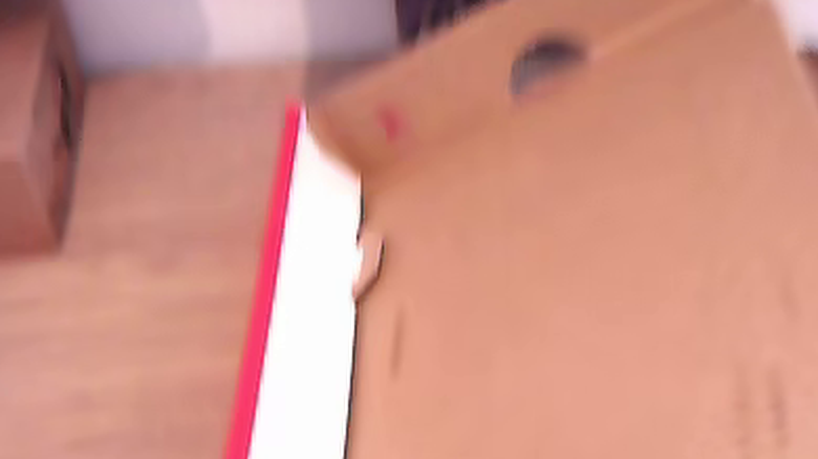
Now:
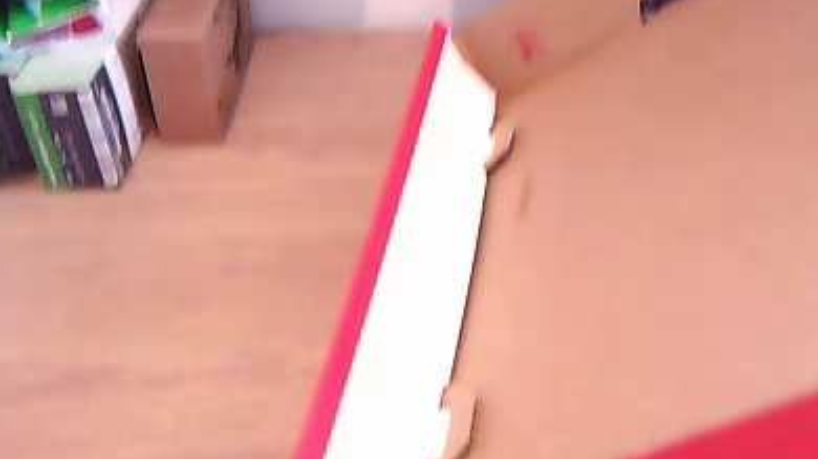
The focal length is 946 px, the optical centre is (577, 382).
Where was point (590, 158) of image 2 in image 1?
[463, 305]
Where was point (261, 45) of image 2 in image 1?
[93, 99]
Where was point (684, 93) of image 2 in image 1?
[558, 236]
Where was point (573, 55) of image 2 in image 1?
[441, 138]
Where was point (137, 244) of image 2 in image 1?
out of view
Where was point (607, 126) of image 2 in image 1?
[479, 263]
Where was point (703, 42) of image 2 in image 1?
[576, 164]
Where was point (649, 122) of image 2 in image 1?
[522, 270]
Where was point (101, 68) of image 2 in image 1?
out of view
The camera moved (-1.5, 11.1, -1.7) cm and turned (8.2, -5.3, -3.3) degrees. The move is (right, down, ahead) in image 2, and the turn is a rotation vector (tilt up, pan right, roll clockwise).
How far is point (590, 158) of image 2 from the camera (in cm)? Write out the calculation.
Same point in image 1: (463, 305)
Lens distortion: small
Without the rotation = (463, 305) rotated by (-8.2, 5.3, 3.3) degrees = (552, 437)
Shift in y = 437 - 158 = 279 px
Pixels from centre = 437 - 382 = 55 px
Depth = (focal length · move down - pixels from centre · move ahead) / shift = (946 · 11.1 - 55 · (-1.7)) / 279 = (10500.6 - (-93.5)) / 279 = 10594.1 / 279 = 38.0 cm
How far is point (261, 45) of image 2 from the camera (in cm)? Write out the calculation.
Same point in image 1: (93, 99)
Lens distortion: small
Without the rotation = (93, 99) rotated by (-8.2, 5.3, 3.3) degrees = (224, 227)
Shift in y = 227 - 45 = 182 px
Pixels from centre = 227 - 382 = -155 px
Depth = (focal length · move down - pixels from centre · move ahead) / shift = (946 · 11.1 - (-155) · (-1.7)) / 182 = (10500.6 - 263.5) / 182 = 10237.1 / 182 = 56.2 cm
